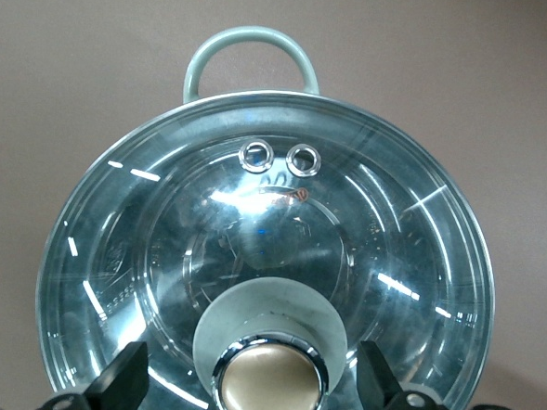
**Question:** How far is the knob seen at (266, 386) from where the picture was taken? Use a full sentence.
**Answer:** Measured from the camera, the knob seen at (266, 386) is 13.2 centimetres away.

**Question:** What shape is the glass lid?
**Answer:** The glass lid is round.

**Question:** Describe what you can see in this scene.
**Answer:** A pot with a clear glass lid sits on a plain brownish surface, with a pale green loop handle sticking out at the top. The lid has a metal rim, a gold-coloured knob on a pale green base, and bright reflections across the glass. Two dark gripper fingers reach in from the bottom edge on either side of the knob.

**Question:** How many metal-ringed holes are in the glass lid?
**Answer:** There are two metal-ringed holes in the lid.

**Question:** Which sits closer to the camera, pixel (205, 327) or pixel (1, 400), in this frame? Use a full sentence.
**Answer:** Between pixel (205, 327) and pixel (1, 400), the one closer to the camera is pixel (205, 327).

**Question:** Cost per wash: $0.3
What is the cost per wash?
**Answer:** The cost per wash is $0.3.

